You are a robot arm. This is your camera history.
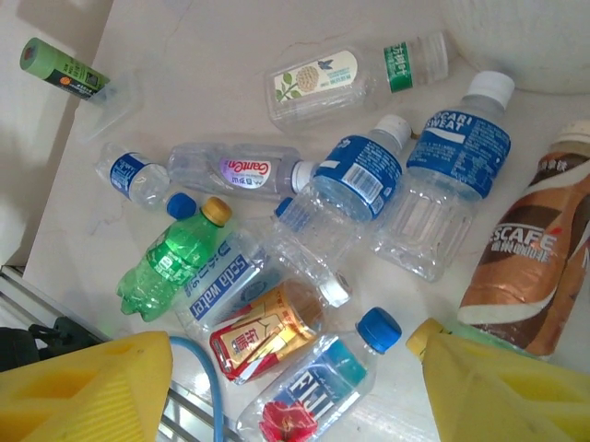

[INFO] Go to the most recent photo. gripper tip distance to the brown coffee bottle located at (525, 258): 7.6 inches
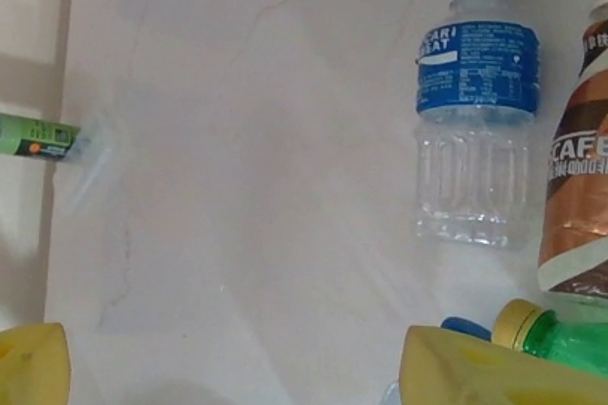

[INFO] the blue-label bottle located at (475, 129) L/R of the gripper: Right
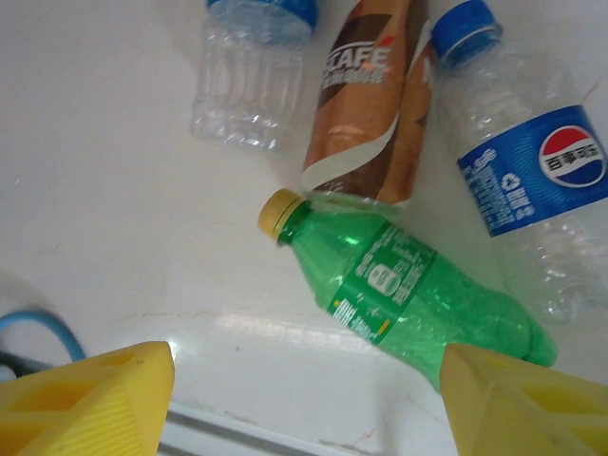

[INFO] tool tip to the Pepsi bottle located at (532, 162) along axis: 3.3 inches
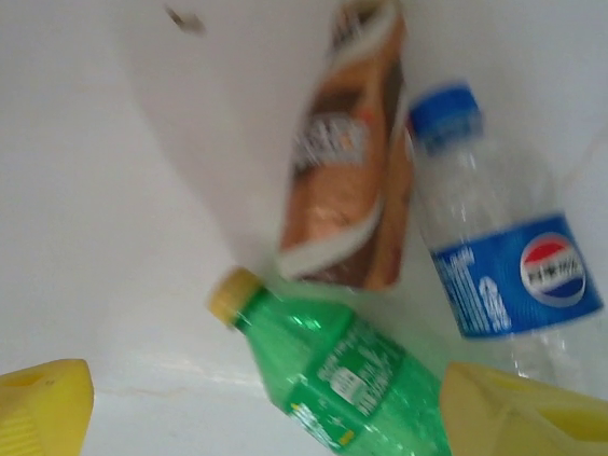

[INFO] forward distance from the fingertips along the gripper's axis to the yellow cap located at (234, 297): 4.2 inches
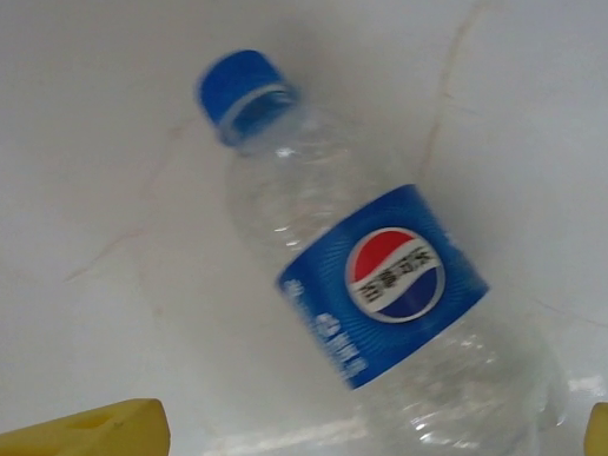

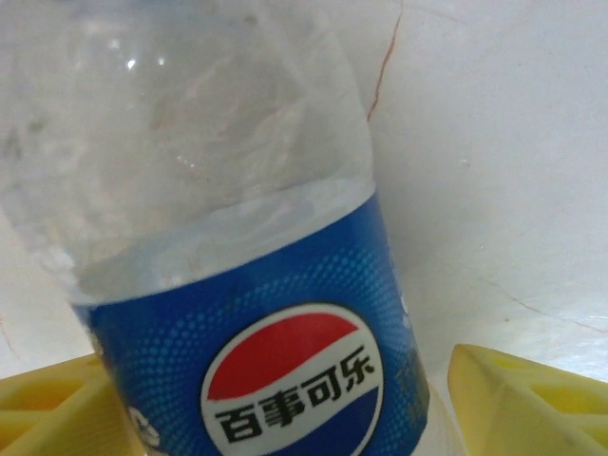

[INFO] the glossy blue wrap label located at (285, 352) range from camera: 2.3 inches
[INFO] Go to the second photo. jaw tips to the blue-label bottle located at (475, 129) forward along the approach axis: 8.2 inches
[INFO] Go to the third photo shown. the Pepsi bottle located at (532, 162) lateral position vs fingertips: 3.8 inches to the right
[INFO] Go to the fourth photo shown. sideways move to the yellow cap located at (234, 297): 0.6 inches to the left
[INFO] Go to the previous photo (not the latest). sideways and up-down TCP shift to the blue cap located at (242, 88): 1.8 inches to the left / 2.1 inches up
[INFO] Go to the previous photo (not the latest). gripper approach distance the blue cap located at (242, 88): 3.6 inches
